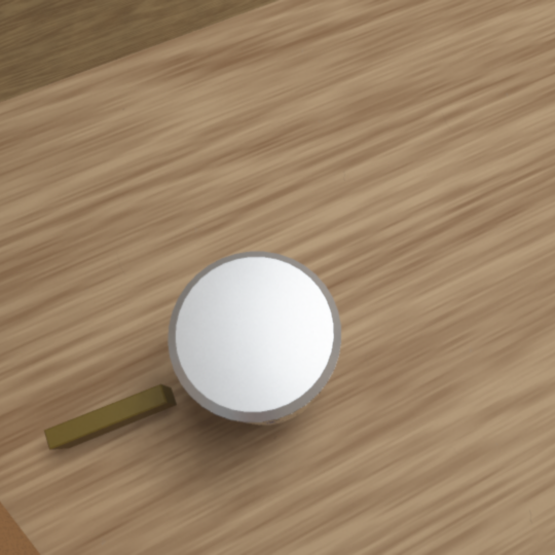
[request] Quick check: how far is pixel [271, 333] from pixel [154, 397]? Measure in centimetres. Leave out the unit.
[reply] 10.6
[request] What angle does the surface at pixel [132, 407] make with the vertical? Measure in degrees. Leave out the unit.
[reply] 90
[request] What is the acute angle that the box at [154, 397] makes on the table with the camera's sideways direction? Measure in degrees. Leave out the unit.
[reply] 21
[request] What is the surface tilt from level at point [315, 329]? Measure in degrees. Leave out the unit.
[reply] 0
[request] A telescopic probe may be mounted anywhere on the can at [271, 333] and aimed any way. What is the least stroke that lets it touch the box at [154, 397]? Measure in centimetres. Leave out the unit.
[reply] 2.1
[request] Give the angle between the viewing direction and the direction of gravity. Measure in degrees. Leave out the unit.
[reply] 15
